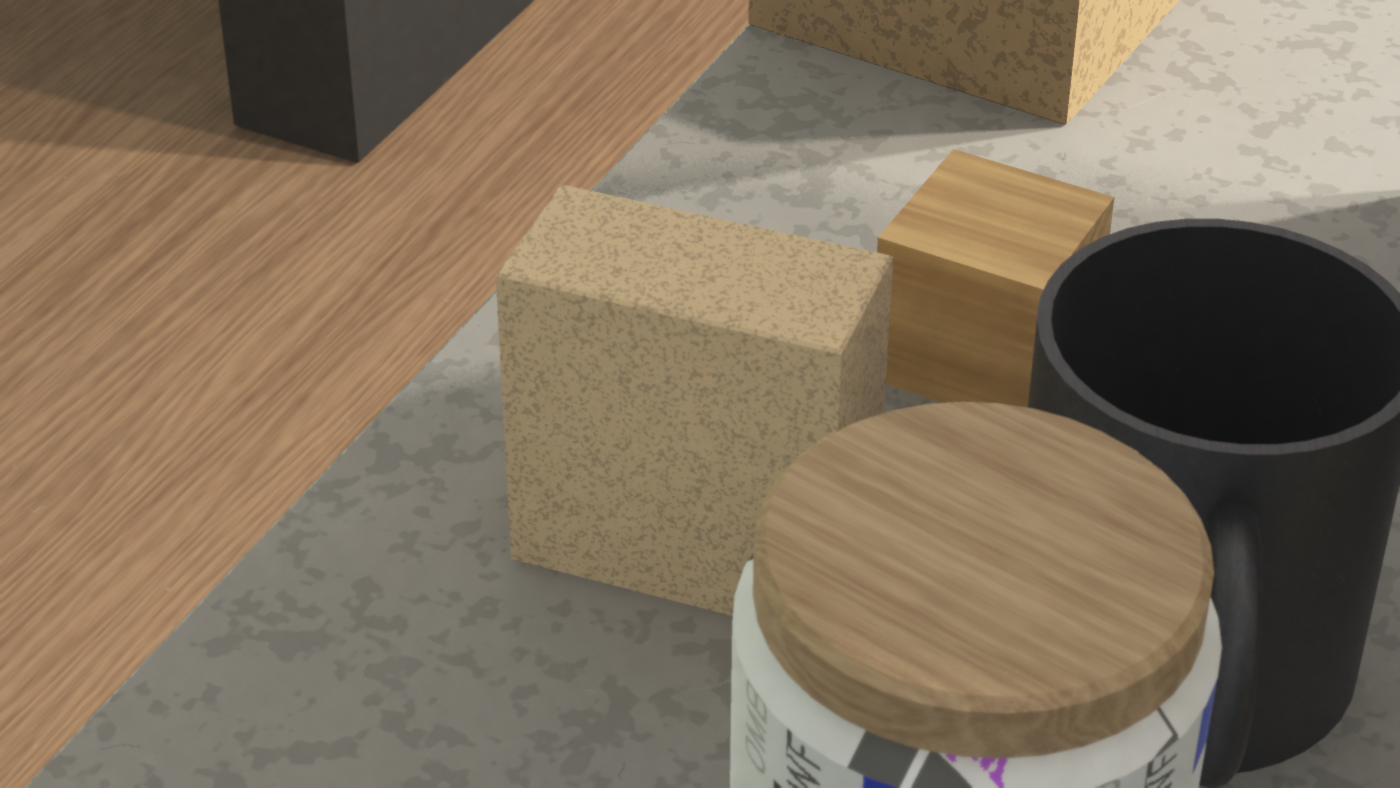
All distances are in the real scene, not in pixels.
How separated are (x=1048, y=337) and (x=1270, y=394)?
0.264 feet

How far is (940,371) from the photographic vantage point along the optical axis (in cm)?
69.1

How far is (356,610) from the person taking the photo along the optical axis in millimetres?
636

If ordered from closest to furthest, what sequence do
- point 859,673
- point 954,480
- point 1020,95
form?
point 859,673 → point 954,480 → point 1020,95

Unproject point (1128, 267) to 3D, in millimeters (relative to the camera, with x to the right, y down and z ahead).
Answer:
(95, -28, 601)

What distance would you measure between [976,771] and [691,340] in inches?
6.05

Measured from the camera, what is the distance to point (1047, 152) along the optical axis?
0.786 m

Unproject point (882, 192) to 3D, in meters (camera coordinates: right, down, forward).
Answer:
(0.052, -0.057, 0.770)

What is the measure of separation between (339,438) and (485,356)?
38.00 inches

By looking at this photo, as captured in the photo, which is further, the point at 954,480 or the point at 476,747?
the point at 476,747

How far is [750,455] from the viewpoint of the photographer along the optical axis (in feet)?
1.972

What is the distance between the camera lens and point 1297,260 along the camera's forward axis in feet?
1.958

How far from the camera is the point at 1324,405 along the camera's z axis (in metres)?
0.612

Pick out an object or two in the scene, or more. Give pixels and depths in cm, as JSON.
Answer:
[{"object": "jar", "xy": [973, 612], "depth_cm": 47.0}, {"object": "box", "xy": [672, 384], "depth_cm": 59.7}]

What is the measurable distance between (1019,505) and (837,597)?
42 millimetres

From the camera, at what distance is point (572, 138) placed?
6.297 feet

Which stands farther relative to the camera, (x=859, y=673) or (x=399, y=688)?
(x=399, y=688)

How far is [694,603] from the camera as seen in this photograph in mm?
636
